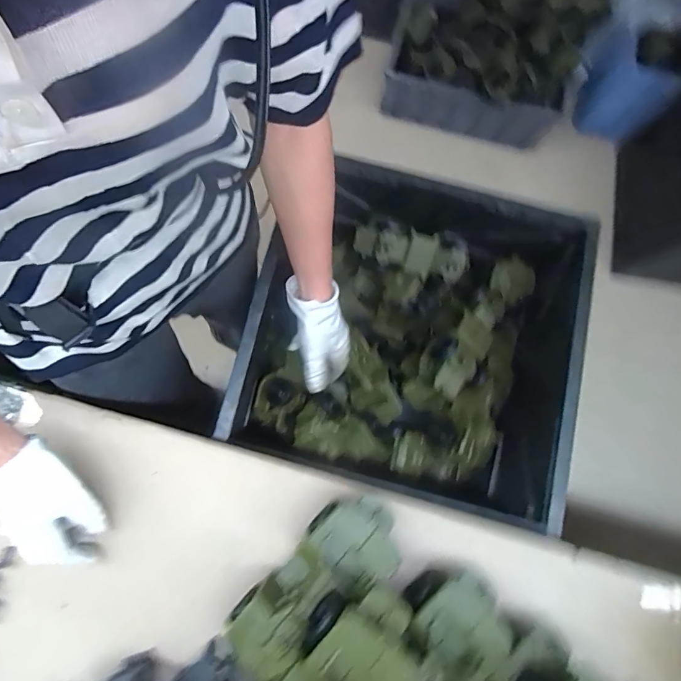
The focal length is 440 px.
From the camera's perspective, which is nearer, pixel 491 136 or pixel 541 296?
pixel 541 296

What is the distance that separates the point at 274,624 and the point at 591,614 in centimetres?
34.1

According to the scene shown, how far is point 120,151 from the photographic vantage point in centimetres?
21.7

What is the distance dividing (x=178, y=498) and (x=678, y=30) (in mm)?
1481

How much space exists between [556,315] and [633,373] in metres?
0.894

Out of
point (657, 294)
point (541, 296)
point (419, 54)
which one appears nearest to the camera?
point (541, 296)

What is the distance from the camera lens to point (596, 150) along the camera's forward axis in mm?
1345

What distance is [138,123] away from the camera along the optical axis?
0.207 metres

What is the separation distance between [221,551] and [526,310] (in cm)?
62.4

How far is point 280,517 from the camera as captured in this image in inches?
18.94

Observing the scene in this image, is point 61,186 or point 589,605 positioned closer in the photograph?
point 61,186

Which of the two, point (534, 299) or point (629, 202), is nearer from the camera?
point (534, 299)

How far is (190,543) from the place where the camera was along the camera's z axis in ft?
1.543

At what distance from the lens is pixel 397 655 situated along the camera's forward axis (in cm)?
35.9

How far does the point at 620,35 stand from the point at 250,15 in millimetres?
1422

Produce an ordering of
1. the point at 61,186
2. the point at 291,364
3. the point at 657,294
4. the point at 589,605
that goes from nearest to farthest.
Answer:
the point at 61,186, the point at 589,605, the point at 291,364, the point at 657,294

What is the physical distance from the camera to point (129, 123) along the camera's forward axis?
20.5 cm

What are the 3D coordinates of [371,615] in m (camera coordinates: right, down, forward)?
(0.025, 0.229, 0.375)

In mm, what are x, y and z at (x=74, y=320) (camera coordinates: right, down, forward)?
(-207, -15, 325)

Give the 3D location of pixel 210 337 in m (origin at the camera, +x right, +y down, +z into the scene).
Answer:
(-0.341, -0.010, 1.116)

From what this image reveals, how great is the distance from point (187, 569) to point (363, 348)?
394 mm

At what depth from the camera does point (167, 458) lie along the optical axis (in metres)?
0.481

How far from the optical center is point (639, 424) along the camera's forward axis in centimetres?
143.4
